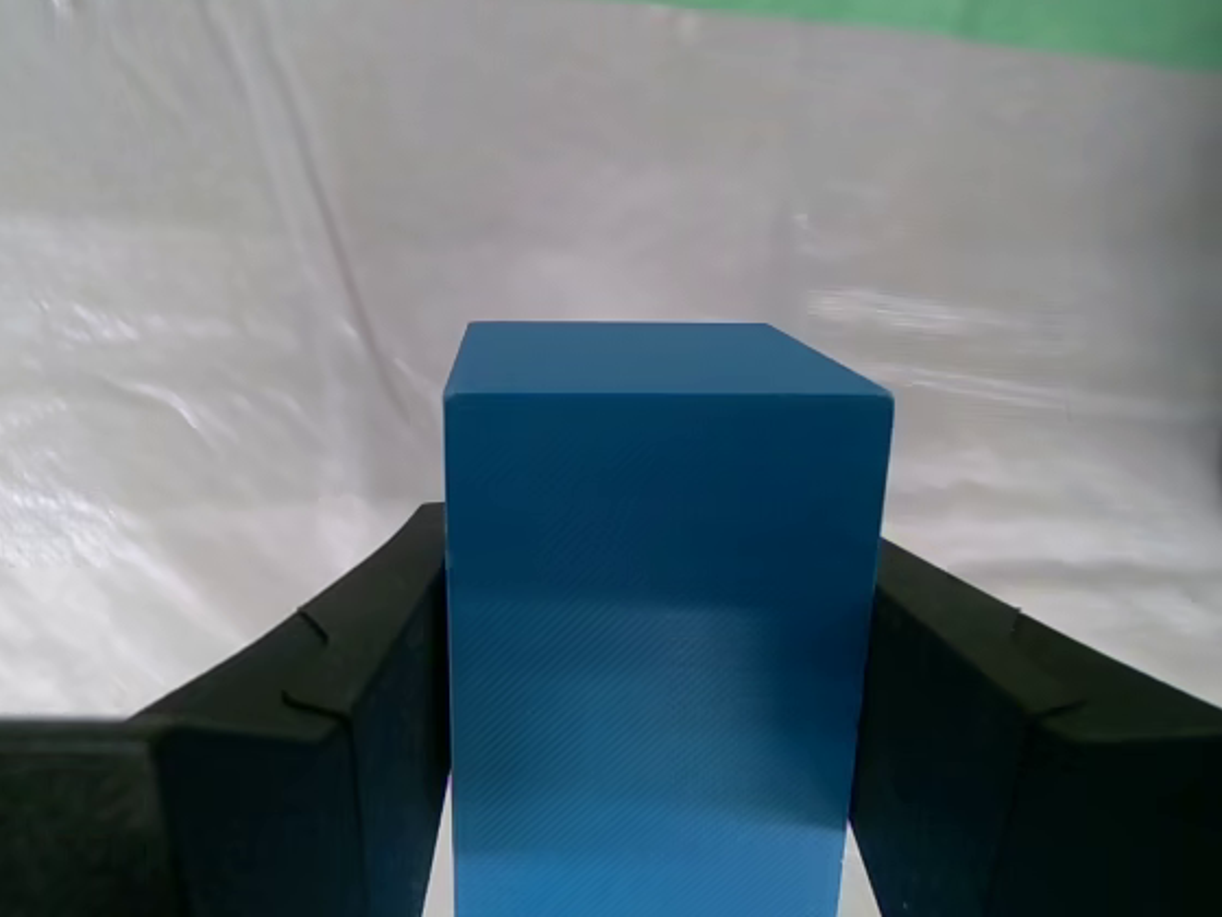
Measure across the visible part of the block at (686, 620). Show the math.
Real span ≈ 3.9 cm
Opposite edges: (450, 620), (867, 620)
Span in the image = 867 − 450 = 417 px
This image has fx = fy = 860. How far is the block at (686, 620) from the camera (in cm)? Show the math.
Depth = focal length × real span / span in the image = 860 × 3.9 / 417 = 8.0 cm
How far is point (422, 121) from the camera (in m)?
0.163
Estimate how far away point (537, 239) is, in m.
0.170
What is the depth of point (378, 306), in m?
0.170
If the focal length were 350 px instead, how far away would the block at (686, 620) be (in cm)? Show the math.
Depth = focal length × real span / span in the image = 350 × 3.9 / 417 = 3.3 cm
